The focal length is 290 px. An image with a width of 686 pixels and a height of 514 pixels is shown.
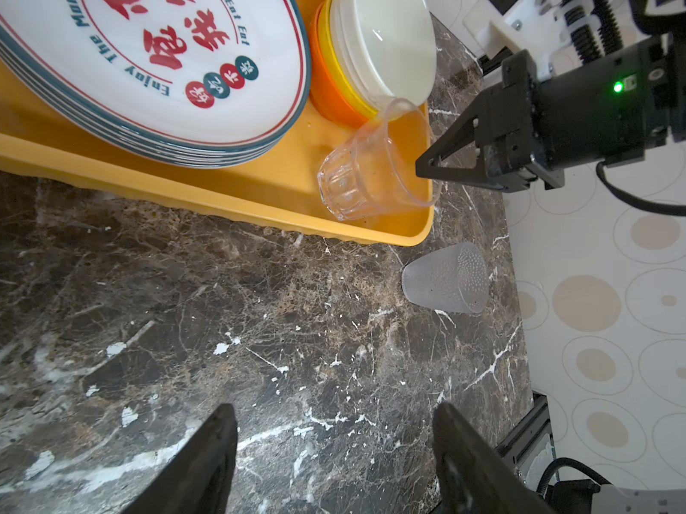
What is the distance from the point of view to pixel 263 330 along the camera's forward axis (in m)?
0.237

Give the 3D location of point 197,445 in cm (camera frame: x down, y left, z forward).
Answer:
(4.5, 3.8, 7.3)

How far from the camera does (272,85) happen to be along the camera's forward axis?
232 millimetres

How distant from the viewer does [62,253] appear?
0.163 m

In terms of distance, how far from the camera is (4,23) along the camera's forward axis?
129 mm

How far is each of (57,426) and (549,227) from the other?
0.777m

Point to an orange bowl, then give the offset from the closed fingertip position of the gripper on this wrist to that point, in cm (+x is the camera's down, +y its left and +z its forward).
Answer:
(326, 88), offset (-18.9, 1.1, 15.8)

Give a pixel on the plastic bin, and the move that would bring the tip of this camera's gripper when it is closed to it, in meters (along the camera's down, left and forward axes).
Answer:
(193,191), offset (-0.082, 0.074, 0.053)

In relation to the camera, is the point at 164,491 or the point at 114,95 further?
the point at 114,95

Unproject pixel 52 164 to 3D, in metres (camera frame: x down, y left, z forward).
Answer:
(-0.035, 0.117, 0.113)

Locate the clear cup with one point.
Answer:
[371,174]

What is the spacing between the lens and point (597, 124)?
0.174 m

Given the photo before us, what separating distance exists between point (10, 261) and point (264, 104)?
17.8cm

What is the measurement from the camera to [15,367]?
146mm

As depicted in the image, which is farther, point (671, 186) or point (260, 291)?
point (671, 186)

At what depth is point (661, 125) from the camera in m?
0.161

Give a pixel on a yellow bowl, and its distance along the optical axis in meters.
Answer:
(354, 99), 0.250 meters

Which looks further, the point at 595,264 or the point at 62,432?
the point at 595,264

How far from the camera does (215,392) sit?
207 millimetres

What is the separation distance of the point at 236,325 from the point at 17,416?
119mm

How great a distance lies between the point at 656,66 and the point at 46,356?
358 mm
